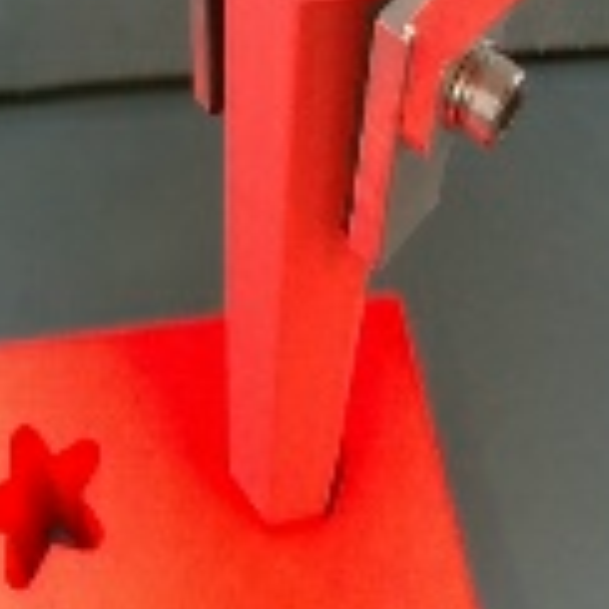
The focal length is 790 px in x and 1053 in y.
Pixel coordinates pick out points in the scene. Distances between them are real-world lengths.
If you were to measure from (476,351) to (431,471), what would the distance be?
3.52 inches

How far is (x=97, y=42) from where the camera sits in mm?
349

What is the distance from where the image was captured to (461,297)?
32.0cm

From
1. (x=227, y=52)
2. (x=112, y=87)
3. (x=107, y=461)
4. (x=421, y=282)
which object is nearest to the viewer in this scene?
(x=227, y=52)

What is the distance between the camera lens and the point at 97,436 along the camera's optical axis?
223 mm

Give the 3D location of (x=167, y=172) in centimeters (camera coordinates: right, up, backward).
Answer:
(-6.0, 4.4, -34.1)

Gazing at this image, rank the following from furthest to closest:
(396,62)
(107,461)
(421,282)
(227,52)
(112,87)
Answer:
1. (112,87)
2. (421,282)
3. (107,461)
4. (227,52)
5. (396,62)

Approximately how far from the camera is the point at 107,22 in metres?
0.348

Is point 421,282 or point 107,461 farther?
point 421,282

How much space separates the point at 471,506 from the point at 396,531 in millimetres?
69

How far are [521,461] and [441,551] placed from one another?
83 mm

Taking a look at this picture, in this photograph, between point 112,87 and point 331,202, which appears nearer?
point 331,202

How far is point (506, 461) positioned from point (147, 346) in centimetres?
13.4

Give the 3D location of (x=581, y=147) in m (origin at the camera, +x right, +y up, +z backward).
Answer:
(0.126, 0.054, -0.364)

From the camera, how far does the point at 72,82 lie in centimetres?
35.1

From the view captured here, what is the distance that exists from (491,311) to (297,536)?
0.446 feet

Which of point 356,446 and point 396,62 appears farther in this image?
point 356,446

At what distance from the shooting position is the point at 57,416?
22.6 cm

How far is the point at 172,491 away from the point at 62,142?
0.174 m

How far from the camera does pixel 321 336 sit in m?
0.164

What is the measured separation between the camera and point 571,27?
15.06 inches

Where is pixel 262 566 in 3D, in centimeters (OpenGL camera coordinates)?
(-1.1, -5.3, -21.0)

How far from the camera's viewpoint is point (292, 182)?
0.133 m
